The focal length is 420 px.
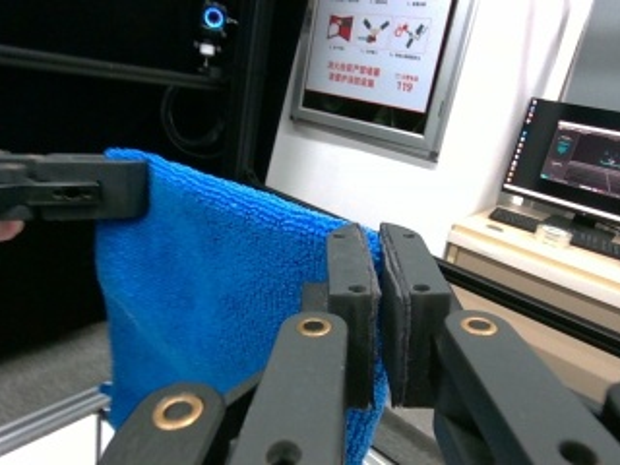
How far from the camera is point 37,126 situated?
112.6 cm

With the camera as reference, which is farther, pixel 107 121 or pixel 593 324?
pixel 107 121

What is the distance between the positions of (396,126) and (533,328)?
760 mm

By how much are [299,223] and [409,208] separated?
130.7 centimetres

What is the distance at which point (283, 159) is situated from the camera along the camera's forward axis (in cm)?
171.9

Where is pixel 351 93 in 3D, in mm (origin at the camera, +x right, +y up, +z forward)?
(146, 480, 1450)

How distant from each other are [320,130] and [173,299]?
145.4 cm

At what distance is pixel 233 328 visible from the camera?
16.7cm

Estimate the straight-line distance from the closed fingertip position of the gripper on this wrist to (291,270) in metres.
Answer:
0.031

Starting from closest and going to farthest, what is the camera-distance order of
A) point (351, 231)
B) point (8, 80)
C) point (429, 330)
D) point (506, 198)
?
point (429, 330) → point (351, 231) → point (8, 80) → point (506, 198)

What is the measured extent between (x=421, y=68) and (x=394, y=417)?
3.923 feet

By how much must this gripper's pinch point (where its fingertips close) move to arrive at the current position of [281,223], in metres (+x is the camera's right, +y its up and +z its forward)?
(-0.024, 0.009, 0.022)

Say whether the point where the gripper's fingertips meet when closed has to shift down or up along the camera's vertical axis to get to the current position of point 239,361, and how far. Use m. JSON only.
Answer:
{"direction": "down", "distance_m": 0.044}

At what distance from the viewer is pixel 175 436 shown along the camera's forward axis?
51 mm

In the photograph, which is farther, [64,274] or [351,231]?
[64,274]

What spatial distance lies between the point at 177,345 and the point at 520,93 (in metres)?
1.529

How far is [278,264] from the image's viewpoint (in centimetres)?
13.9

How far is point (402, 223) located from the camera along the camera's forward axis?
141.7cm

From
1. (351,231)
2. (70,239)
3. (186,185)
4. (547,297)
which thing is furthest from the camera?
(70,239)

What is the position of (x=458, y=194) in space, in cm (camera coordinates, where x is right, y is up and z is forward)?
(45.9, 11.7, 127.8)

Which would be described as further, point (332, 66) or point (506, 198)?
point (506, 198)

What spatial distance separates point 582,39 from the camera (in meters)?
1.533

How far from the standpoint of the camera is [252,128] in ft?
4.682

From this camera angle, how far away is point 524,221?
4.565ft

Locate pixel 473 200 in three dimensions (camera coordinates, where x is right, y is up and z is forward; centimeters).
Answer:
(55.6, 10.8, 139.7)

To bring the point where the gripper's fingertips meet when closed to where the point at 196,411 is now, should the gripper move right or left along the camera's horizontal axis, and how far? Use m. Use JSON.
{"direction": "left", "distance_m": 0.030}
